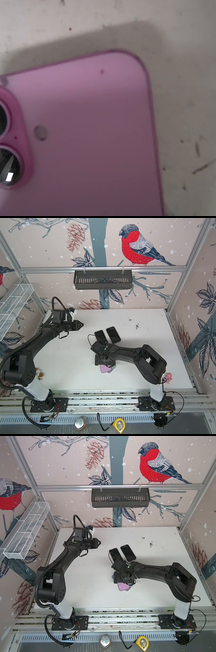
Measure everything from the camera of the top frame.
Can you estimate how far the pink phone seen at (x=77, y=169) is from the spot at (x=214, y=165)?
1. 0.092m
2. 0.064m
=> 2
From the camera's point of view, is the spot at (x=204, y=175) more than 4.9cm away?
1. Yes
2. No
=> 1
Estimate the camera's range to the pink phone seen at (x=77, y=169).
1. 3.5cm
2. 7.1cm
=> 2
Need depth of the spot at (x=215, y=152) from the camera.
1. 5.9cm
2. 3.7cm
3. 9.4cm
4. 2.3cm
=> 3
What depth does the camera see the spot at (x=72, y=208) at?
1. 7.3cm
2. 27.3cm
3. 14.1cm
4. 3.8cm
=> 1
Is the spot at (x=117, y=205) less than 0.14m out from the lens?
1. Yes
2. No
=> 1
